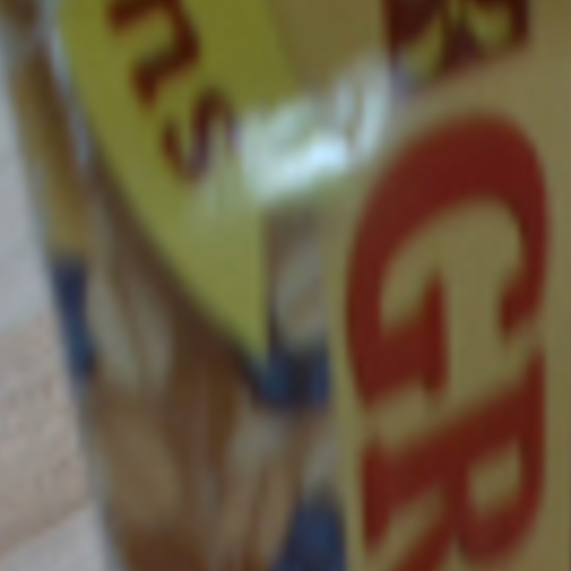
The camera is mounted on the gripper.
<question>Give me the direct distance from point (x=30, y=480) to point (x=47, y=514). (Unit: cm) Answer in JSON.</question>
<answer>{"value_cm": 0.8}</answer>
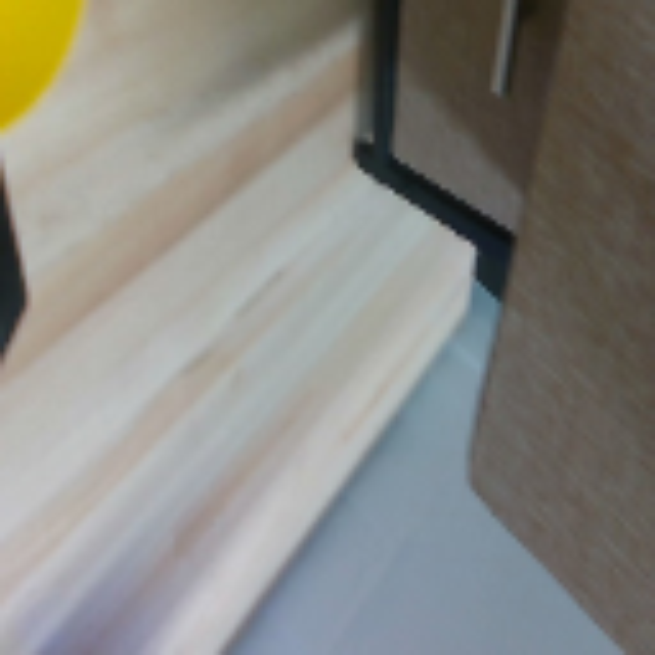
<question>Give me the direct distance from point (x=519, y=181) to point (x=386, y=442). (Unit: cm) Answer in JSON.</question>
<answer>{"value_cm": 41.0}</answer>
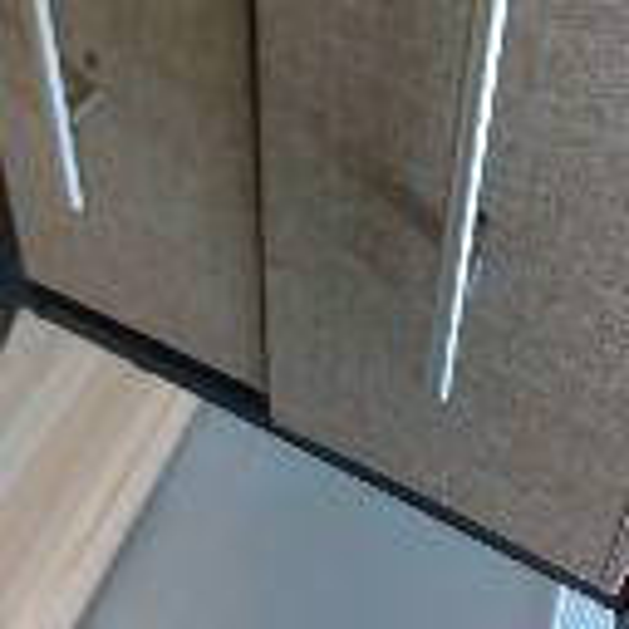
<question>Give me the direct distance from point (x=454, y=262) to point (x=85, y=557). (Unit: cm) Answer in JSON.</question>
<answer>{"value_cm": 55.1}</answer>
